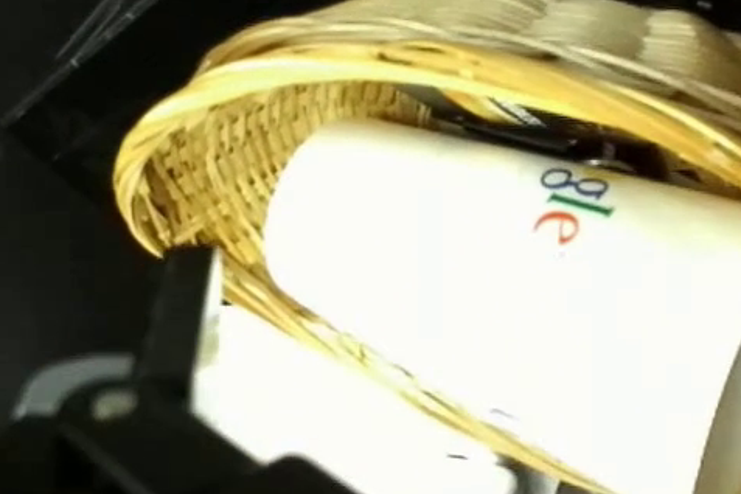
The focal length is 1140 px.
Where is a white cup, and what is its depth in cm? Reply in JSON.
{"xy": [584, 299], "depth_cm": 26.1}
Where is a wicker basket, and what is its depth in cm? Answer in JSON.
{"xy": [681, 86], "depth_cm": 24.1}
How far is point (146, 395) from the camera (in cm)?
11.7
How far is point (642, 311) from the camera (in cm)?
25.2
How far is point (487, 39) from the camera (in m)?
0.26
